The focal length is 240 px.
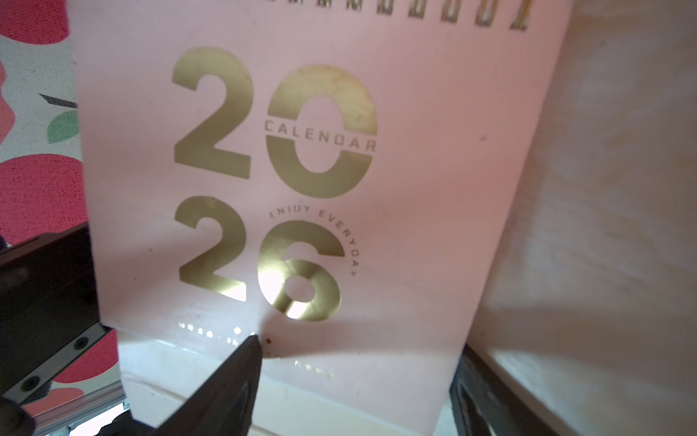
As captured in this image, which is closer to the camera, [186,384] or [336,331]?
[336,331]

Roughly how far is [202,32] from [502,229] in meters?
0.104

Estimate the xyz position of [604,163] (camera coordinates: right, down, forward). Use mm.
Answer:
(65, -11, 62)

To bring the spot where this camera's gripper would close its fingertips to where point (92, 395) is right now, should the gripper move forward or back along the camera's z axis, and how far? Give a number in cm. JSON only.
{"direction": "forward", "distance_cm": 51.0}

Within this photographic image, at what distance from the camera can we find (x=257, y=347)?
9.9 cm

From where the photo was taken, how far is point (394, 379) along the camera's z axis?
0.307ft

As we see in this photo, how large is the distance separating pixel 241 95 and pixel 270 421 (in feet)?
0.435

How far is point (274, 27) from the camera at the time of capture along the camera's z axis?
0.066 meters

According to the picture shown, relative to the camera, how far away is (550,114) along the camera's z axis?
0.068m

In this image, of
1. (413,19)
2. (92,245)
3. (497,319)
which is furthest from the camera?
(92,245)

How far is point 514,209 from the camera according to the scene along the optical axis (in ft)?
0.254

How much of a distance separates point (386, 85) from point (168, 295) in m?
0.114

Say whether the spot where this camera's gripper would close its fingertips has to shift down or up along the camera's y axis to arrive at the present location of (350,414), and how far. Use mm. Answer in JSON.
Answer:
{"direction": "down", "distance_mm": 30}

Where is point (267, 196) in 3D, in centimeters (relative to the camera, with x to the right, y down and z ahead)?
(-2.8, -0.4, 8.3)

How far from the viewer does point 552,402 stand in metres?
0.075

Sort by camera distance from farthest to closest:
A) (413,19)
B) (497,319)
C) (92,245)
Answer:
(92,245) → (497,319) → (413,19)

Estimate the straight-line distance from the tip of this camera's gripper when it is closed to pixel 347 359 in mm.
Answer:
4

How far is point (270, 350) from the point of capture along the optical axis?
10.2cm

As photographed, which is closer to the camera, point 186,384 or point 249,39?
point 249,39

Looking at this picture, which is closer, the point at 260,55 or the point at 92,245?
the point at 260,55

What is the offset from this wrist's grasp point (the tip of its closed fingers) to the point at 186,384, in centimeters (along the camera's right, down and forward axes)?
(-8.0, 2.9, 2.4)

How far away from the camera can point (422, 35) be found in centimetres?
6.1

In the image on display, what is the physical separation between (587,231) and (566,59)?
4.3cm

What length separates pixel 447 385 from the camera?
88mm

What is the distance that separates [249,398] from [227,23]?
117 mm

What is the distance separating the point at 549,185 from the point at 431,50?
4.9 cm

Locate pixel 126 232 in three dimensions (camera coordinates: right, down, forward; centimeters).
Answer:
(-9.0, 0.8, 9.9)
